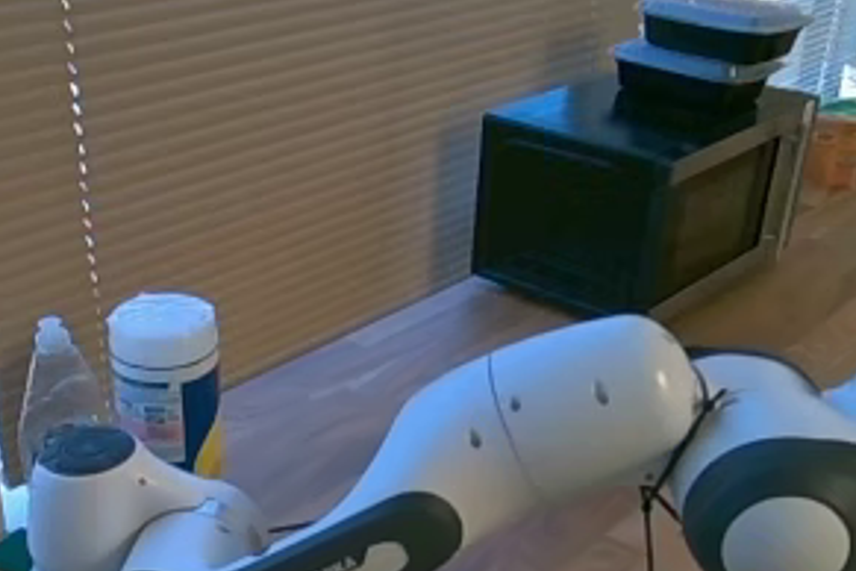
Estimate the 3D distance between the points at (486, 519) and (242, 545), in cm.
18.1
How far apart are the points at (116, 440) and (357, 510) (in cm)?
20.3
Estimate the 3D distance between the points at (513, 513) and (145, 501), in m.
0.259
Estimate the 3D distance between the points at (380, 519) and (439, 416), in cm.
7.7
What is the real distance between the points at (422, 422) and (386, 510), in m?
0.065
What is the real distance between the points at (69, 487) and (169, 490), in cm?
7.1
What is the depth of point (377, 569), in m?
0.741
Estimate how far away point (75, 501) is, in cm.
82.7
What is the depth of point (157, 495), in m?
0.844
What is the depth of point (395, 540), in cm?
73.1
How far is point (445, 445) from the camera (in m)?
0.737
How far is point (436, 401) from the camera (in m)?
0.756
